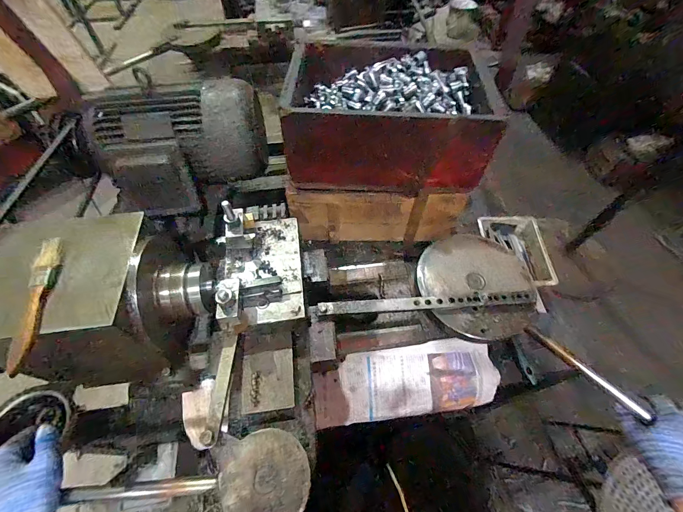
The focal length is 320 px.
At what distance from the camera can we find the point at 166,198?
569 mm

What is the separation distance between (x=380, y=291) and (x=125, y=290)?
37.1 cm

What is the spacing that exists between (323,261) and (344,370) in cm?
19.3

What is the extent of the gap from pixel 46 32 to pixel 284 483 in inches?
35.32

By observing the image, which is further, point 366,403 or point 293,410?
point 366,403

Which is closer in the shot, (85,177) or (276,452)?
(276,452)

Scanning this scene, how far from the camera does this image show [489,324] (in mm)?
484

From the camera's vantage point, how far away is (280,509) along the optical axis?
0.34 metres

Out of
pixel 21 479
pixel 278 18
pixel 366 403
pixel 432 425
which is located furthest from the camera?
pixel 278 18

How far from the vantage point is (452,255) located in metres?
0.55

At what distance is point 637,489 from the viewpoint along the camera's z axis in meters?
0.54

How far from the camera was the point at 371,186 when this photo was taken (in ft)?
2.02

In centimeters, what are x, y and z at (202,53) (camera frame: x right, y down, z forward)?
(-46.5, -67.8, 106.9)

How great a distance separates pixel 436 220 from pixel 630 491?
565 millimetres

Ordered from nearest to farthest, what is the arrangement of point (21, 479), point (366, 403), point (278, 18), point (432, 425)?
1. point (21, 479)
2. point (366, 403)
3. point (432, 425)
4. point (278, 18)

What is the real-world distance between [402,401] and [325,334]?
0.655 feet

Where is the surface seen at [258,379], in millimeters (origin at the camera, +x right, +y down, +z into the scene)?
(-110, 164, 424)

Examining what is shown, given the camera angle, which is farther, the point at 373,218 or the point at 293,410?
the point at 373,218

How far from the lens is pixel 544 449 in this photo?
552 mm

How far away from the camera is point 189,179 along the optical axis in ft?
1.92

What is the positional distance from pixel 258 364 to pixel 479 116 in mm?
479

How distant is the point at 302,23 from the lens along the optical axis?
1134mm

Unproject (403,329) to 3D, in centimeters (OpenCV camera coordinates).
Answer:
(9.6, 11.4, 49.3)
